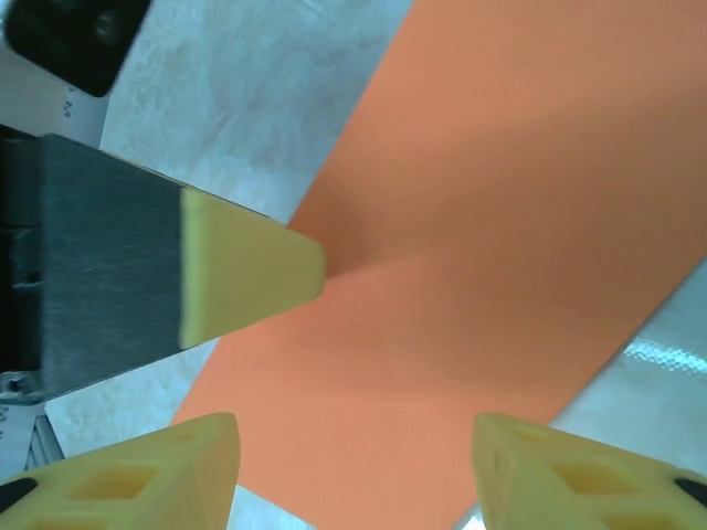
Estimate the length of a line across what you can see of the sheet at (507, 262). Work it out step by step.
True span ≈ 10.1 cm
Endpoints: (328, 158), (632, 334)
Span in the image = sqrt((632 - 328)^2 + (334 - 158)^2) = 351 px
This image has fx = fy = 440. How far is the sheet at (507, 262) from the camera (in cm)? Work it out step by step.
Depth = focal length * true span / span in the image = 440 * 10.1 / 351 = 12.7 cm
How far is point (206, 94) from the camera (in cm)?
34.0
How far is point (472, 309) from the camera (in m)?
0.132
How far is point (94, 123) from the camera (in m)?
0.556
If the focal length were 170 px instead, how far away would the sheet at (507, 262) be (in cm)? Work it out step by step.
Depth = focal length * true span / span in the image = 170 * 10.1 / 351 = 4.9 cm
